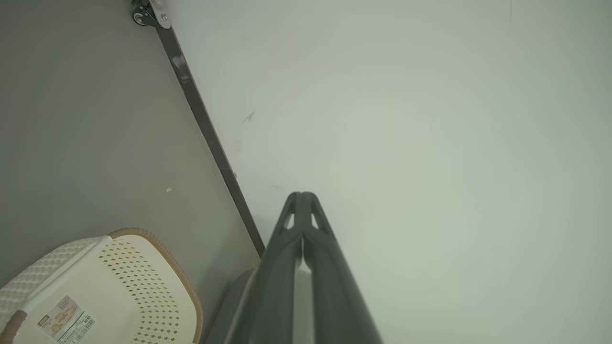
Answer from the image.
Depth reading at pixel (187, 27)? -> 0.599 m
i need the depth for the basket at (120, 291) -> 0.421 m
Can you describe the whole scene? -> A large, plain whitish surface fills most of the view, with a dark strip slanting along its left edge and a grey area beyond it. A cream basket with small holes, a tan rim and a printed label sits in the lower left corner. The dark fingers of a gripper reach up from the bottom of the view.
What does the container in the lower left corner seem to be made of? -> It seems to be made of plastic.
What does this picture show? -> It shows a dark gripper in front of a plain pale surface, with a cream perforated basket at the lower left.
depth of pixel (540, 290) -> 0.841 m
